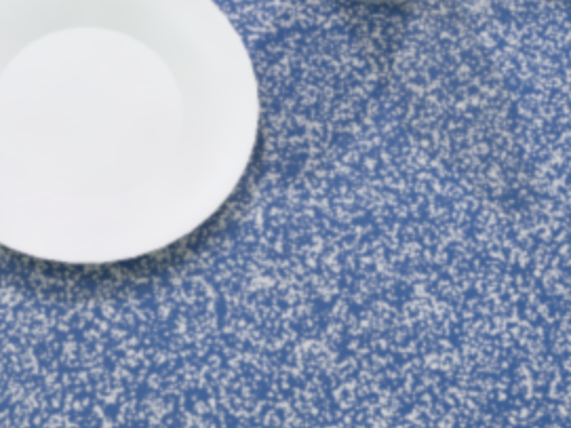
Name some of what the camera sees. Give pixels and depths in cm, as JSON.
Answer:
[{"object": "plate", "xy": [85, 106], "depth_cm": 59.0}]

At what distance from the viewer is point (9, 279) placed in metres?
0.561

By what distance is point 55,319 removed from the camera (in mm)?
558

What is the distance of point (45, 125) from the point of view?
1.917ft

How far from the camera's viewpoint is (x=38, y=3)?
0.598m

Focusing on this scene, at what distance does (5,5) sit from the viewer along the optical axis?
1.945ft
